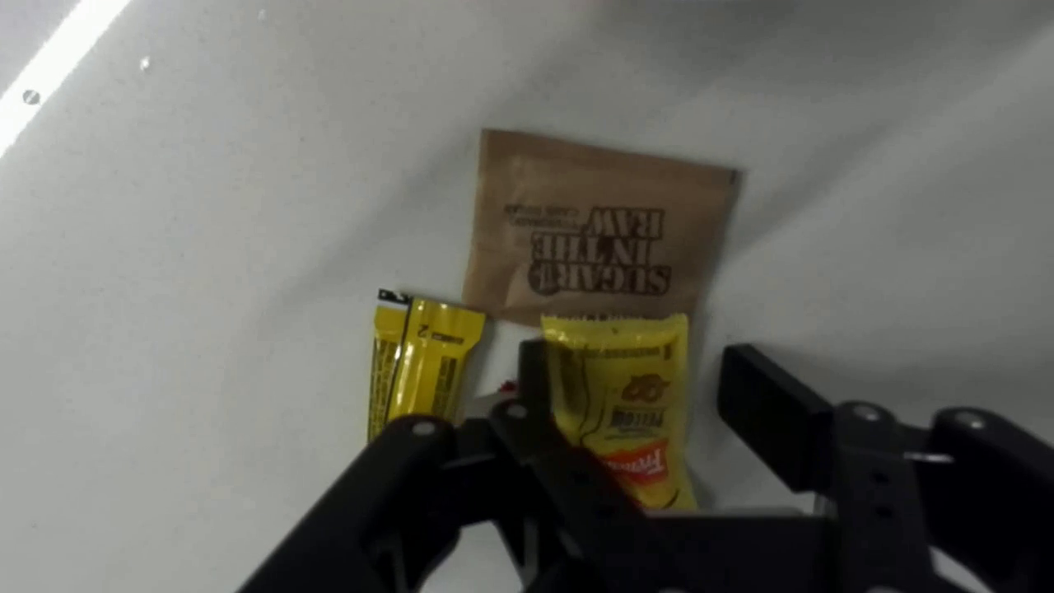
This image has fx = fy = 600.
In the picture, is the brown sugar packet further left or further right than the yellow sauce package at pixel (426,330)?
right
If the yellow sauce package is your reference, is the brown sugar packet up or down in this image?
up
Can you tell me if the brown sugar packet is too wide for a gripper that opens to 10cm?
no
